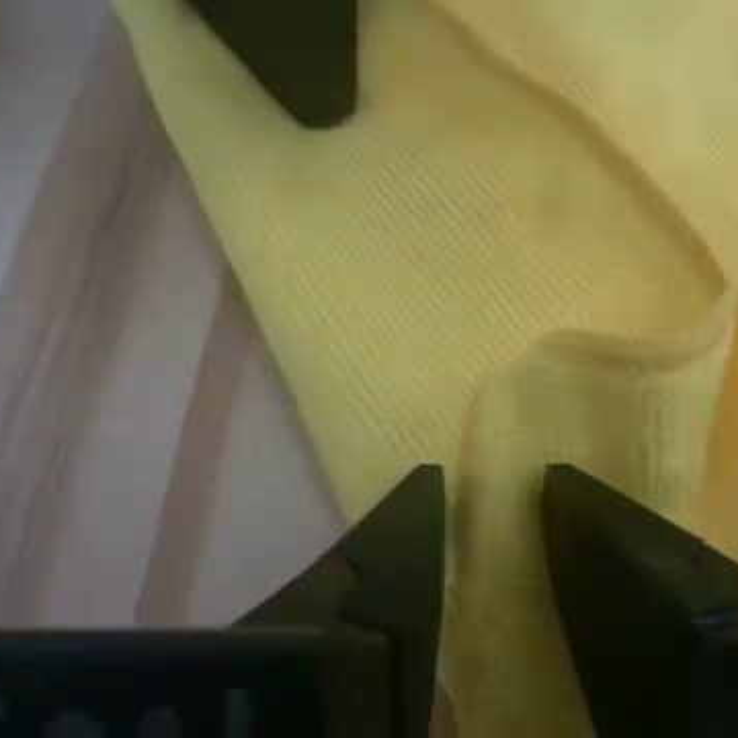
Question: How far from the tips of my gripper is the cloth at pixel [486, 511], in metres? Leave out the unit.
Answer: 0.009

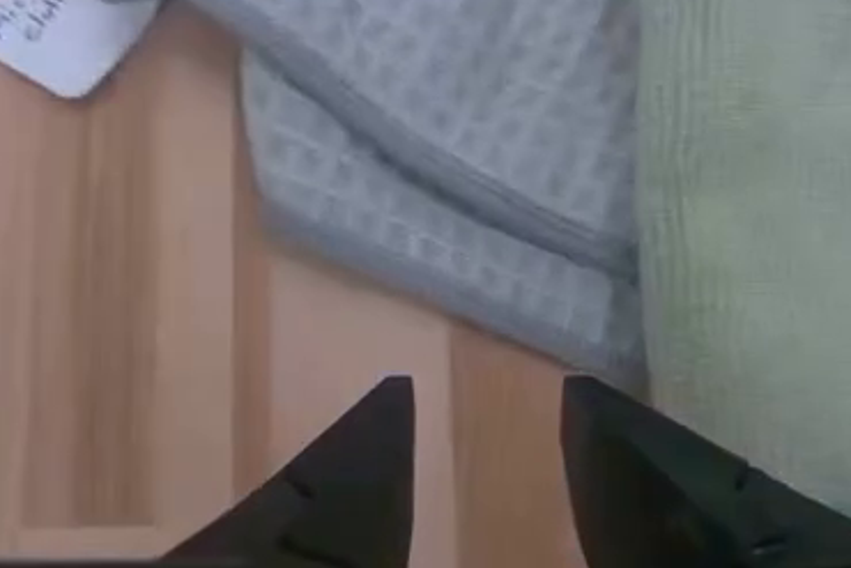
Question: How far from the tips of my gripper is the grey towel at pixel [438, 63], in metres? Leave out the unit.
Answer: 0.077

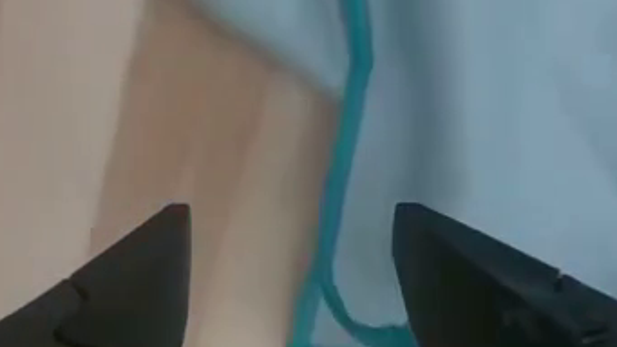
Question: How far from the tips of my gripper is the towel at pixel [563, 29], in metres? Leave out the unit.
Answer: 0.107

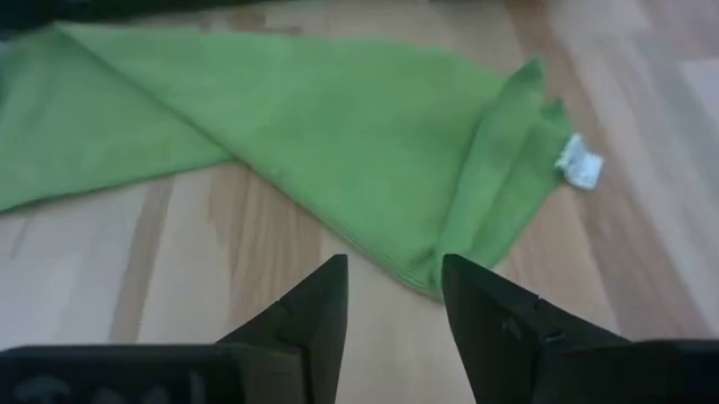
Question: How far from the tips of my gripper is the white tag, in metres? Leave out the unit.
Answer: 0.150

